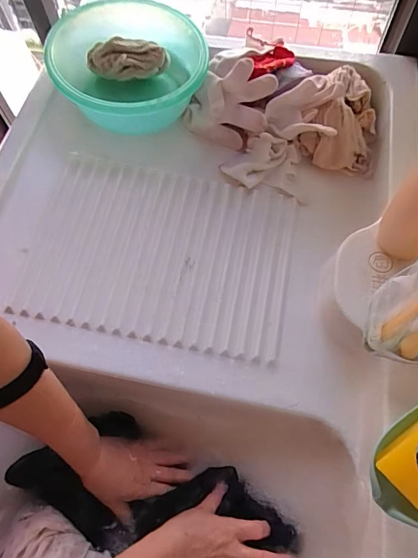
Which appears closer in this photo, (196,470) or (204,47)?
(196,470)

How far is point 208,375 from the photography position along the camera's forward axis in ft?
1.48

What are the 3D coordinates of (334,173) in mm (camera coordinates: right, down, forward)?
(187, -154, 590)

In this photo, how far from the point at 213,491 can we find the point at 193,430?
82 millimetres

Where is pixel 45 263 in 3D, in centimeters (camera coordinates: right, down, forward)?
(-21.4, -1.9, 51.5)

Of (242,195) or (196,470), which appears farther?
(242,195)

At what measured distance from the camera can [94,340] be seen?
467mm

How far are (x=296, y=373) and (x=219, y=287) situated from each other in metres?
0.14

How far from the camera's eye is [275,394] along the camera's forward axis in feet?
1.46

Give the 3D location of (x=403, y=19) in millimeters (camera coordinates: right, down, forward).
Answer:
(295, -388, 618)

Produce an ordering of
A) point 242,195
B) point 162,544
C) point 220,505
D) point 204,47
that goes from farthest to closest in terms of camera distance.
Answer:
point 204,47
point 242,195
point 220,505
point 162,544

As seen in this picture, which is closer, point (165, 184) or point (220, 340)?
point (220, 340)

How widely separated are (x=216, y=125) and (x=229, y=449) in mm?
462

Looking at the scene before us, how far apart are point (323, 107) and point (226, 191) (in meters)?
0.18

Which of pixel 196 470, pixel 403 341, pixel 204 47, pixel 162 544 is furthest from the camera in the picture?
pixel 204 47

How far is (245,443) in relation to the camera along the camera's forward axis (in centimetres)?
49.8

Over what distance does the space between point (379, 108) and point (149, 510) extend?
25.89 inches

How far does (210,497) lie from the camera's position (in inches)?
17.96

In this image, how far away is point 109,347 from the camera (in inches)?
18.25

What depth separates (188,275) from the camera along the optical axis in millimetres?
504

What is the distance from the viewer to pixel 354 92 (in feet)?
1.88

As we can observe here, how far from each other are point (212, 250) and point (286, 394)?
0.21m

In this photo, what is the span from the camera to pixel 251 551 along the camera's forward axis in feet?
1.32
